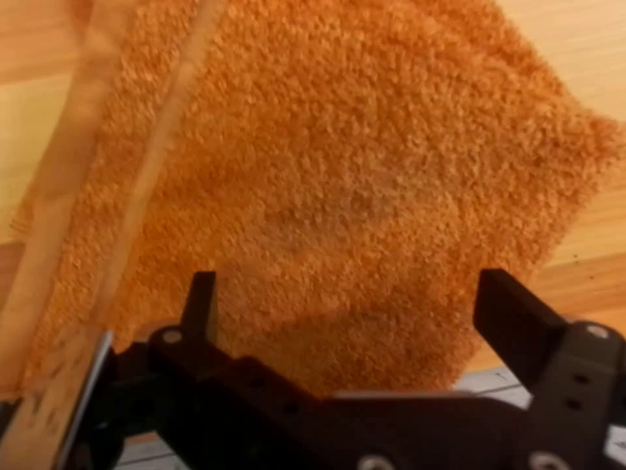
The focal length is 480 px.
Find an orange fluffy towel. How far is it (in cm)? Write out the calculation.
Pixel: (353, 154)
Opposite edges: (75, 197), (591, 197)
Apparent size = 591 − 75 = 516 px
Physical size ≈ 19.3 cm
Distance from the camera = focal length × physical size ÷ apparent size = 480 × 19.3 ÷ 516 = 18.0 cm
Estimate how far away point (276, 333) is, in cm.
20.3
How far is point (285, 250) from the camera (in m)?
0.191
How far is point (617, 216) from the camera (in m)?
0.216
